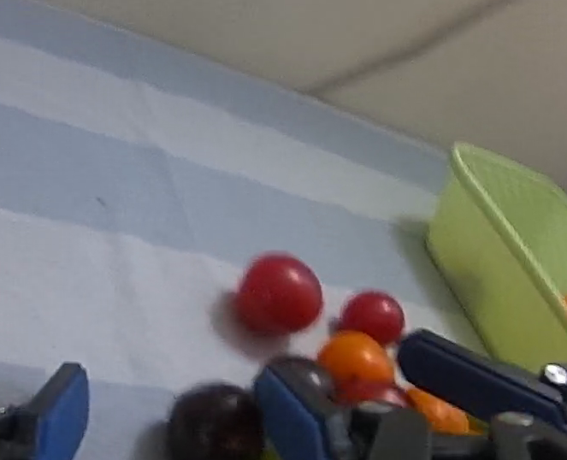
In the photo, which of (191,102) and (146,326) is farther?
(191,102)

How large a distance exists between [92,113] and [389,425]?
8.15 inches

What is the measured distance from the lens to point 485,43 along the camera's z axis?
46.0 centimetres

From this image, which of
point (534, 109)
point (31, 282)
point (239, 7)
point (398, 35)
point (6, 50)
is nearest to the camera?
point (31, 282)

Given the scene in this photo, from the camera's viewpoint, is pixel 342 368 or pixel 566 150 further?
pixel 566 150

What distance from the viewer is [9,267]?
0.175 meters

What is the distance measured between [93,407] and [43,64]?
172 millimetres

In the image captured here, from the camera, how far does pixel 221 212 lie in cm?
26.2

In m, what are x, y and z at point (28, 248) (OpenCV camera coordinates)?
(-0.078, 0.006, 0.184)

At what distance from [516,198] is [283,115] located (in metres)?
0.168

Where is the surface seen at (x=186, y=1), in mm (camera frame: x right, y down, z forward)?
(-55, -135, 356)

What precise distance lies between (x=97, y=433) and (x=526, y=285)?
0.710 feet

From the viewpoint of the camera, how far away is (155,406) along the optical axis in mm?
172

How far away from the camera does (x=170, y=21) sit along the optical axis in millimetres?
362

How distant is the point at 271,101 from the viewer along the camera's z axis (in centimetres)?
38.7

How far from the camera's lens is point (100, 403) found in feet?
0.531

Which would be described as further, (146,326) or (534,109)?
(534,109)

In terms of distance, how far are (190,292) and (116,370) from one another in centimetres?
4.9

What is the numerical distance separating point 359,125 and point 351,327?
0.241 m

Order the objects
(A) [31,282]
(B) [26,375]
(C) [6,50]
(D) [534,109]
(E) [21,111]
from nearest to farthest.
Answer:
1. (B) [26,375]
2. (A) [31,282]
3. (E) [21,111]
4. (C) [6,50]
5. (D) [534,109]

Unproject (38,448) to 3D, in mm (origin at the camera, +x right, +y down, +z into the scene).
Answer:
(-39, 36, 94)

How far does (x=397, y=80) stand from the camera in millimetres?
462

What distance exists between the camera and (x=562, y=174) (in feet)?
2.091
